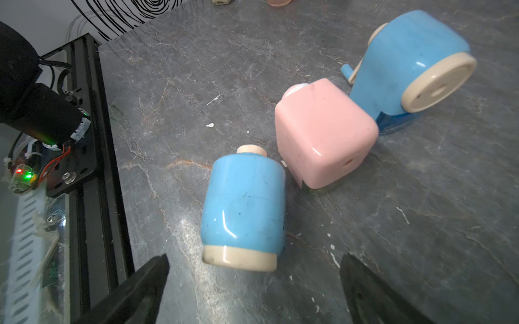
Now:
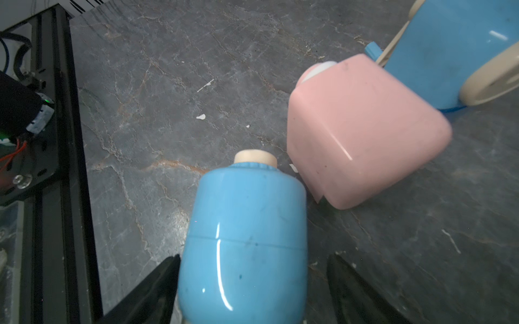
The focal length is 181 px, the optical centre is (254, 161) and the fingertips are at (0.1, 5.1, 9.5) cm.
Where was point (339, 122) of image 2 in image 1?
[306, 125]
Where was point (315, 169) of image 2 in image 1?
[294, 160]
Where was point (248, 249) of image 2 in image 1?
[244, 199]
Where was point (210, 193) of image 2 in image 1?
[220, 169]
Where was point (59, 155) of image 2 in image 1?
[97, 157]
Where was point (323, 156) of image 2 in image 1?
[297, 148]
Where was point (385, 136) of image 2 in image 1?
[334, 132]
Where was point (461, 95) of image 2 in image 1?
[402, 104]
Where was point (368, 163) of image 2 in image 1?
[322, 149]
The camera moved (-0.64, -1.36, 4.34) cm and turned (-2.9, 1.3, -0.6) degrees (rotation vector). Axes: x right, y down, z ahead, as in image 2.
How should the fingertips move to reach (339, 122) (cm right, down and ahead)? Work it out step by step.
In image 1: (306, 125)
Lens distortion: small
Without the rotation = (306, 125) rotated by (2.9, -1.3, 0.6) degrees = (303, 116)
Parallax in x = 303 − 339 = -36 px
Pixels from centre = 303 − 254 = 49 px
Depth = (focal length × move right − pixels from centre × move ahead) ÷ parallax = (181 × (-0.64) − 49 × 4.34) ÷ (-36) = (-115.84 − 212.66) ÷ (-36) = -328.5 ÷ (-36) = 9.1 cm
Right of the camera ≈ 4.3 cm
Down from the camera ≈ -1.8 cm
From the fingertips = (right, down, depth) − fingertips = (4.3, -1.8, 9.1) − (0.1, 5.1, 9.5) = (4.2, -6.9, -0.4) cm
If I closed now, would that point be between the fingertips? no
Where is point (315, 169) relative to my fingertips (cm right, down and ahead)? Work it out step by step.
In image 1: (294, 160)
Lens distortion: small
Without the rotation = (294, 160) rotated by (2.9, -1.3, 0.6) degrees = (290, 151)
Parallax in x = 290 − 315 = -25 px
Pixels from centre = 290 − 254 = 36 px
Depth = (focal length × move right − pixels from centre × move ahead) ÷ parallax = (181 × (-0.64) − 36 × 4.34) ÷ (-25) = (-115.84 − 156.24) ÷ (-25) = -272.08 ÷ (-25) = 10.9 cm
Right of the camera = (x − centre x) × depth ÷ focal length = (315 − 254) × 10.9 ÷ 181 = 3.7 cm
Down from the camera = (y − centre y) × depth ÷ focal length = (169 − 161) × 10.9 ÷ 181 = 0.5 cm
From the fingertips = (right, down, depth) − fingertips = (3.7, 0.5, 10.9) − (0.1, 5.1, 9.5) = (3.6, -4.6, 1.4) cm
If I closed now, would that point be between the fingertips? no
